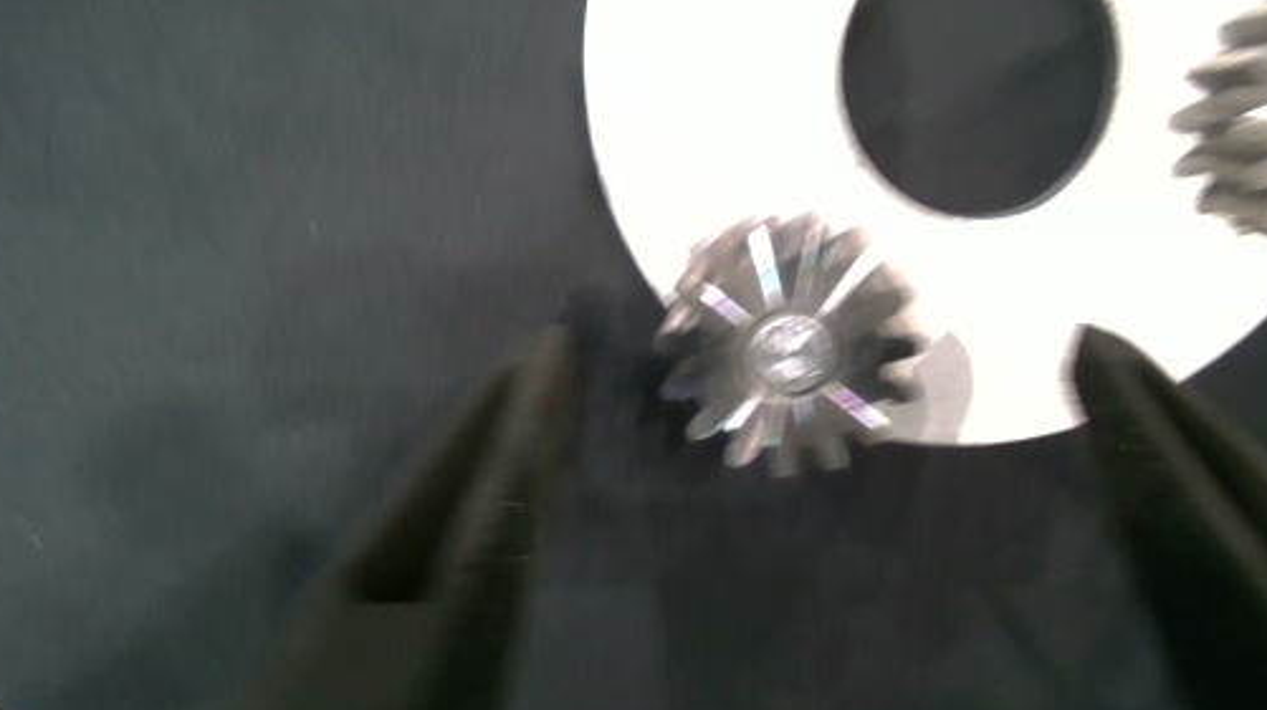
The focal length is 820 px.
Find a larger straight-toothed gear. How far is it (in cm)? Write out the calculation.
Pixel: (785, 334)
Opposite edges: (768, 220), (803, 453)
Span in the image = sqrt((803 - 768)^2 + (453 - 220)^2) = 236 px
Physical span ≈ 4.0 cm
Distance from the camera = focal length * physical span / span in the image = 820 * 4.0 / 236 = 13.9 cm
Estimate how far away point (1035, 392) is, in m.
0.157
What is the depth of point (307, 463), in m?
0.181
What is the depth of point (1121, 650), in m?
0.182
